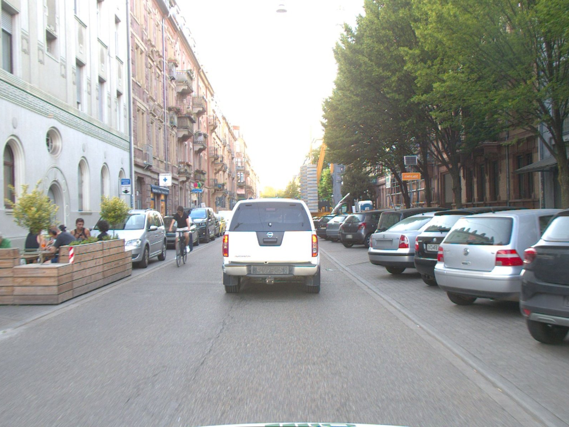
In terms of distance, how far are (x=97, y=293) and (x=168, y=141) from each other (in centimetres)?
3105

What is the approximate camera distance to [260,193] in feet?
33.7

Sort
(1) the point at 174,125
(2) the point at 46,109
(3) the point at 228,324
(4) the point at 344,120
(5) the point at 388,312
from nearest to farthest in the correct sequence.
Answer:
(3) the point at 228,324 < (5) the point at 388,312 < (2) the point at 46,109 < (4) the point at 344,120 < (1) the point at 174,125

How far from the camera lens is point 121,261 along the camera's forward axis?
13328mm

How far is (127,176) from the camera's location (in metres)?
29.9

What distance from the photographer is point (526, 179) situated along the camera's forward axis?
2834cm

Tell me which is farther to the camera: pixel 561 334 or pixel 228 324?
pixel 228 324

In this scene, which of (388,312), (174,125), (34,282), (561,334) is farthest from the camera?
(174,125)

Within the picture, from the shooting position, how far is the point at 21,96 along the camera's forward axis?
17521 millimetres

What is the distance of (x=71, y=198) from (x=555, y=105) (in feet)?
54.5

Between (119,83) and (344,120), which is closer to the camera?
(119,83)

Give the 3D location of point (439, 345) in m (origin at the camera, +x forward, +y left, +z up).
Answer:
(6.61, -1.78, -1.44)

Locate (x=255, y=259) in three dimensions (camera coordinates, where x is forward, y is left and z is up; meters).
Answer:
(10.07, 0.50, -0.77)

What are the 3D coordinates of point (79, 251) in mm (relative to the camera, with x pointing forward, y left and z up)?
(10629, 3798, -673)

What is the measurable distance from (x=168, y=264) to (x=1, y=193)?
508cm

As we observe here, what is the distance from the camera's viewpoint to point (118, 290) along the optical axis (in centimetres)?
1155

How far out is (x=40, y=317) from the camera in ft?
27.5

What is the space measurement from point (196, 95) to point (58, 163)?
38.4 meters

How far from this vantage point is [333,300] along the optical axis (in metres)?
10.2

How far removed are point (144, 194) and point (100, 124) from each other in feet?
29.2

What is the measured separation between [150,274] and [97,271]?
3120 mm

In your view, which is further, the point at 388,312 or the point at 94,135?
the point at 94,135

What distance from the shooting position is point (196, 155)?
57.4 metres
